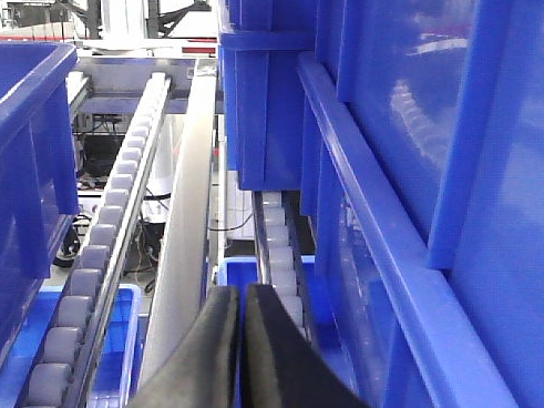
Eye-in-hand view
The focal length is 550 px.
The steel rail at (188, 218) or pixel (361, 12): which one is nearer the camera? Pixel (361, 12)
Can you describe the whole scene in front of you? I see large blue plastic bins on the left and right, with metal rails and rows of grey rollers running between them. More blue plastic is visible lower down, and there are loose cables in the background. Dark gripper fingers reach in from the bottom of the view.
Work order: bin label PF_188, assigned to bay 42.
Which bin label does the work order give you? The work order gives the bin label PF_188.
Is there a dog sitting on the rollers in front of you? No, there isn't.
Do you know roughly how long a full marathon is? About 42 kilometres.
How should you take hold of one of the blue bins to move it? Grip it firmly by its rim and keep it level.
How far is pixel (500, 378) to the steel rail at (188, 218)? 378 millimeters
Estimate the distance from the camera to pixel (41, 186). 450 millimeters
